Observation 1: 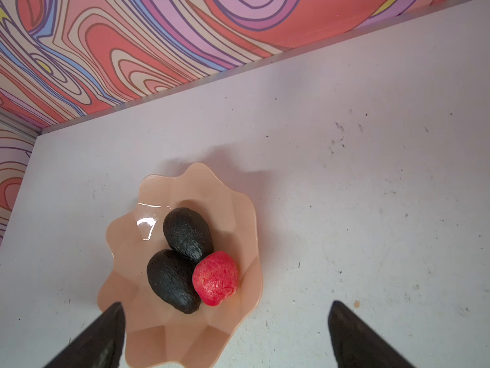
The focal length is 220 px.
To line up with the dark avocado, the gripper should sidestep left.
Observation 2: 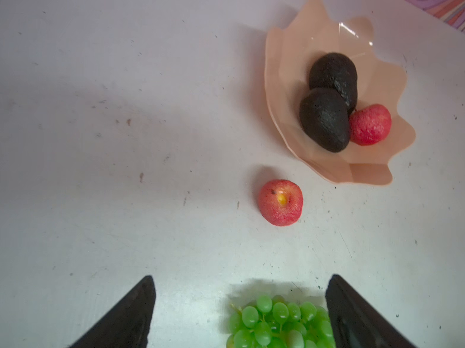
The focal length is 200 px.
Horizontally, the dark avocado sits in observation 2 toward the right.
